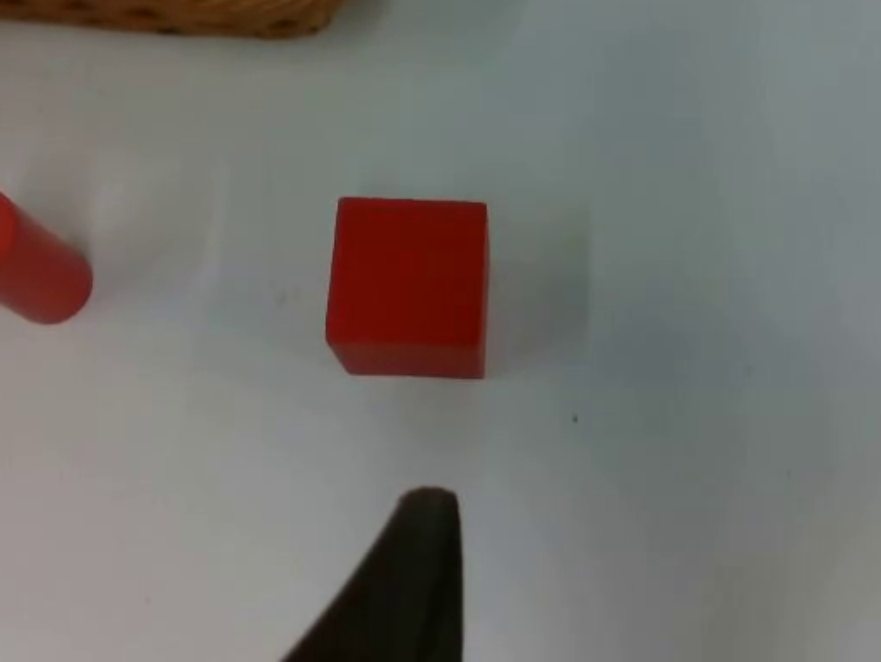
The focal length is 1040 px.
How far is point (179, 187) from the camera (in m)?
0.388
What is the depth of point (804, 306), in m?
0.374
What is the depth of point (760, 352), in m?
0.369
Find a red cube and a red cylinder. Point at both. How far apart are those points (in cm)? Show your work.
Red cube: pixel (410, 285), depth ≈ 32.2 cm
Red cylinder: pixel (19, 270), depth ≈ 32.7 cm
Difference in the image plane ≈ 12.1 cm
Depth difference = 32.7 - 32.2 = 0.5 cm
Total distance = √(difference in the image plane² + depth difference²) = √(12.1² + 0.5²) = 12.1 cm
